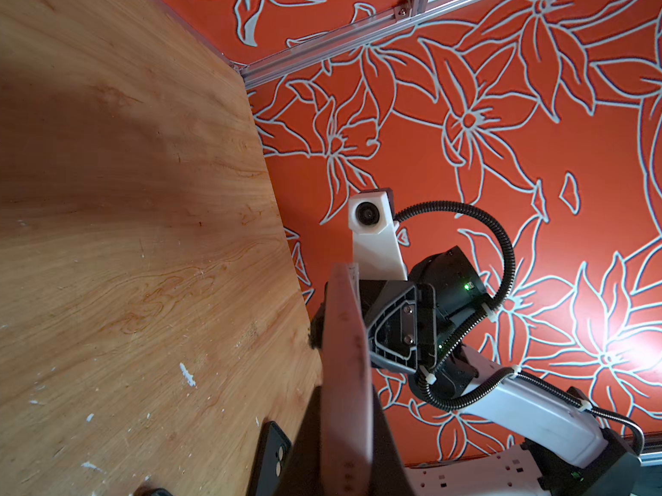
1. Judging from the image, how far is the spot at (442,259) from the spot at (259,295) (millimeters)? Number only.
285
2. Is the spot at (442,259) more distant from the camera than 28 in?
no
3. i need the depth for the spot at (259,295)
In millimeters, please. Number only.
465
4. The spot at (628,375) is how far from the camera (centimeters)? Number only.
66.0
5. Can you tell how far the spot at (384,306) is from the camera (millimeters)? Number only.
205
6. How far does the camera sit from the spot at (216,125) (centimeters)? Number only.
45.3
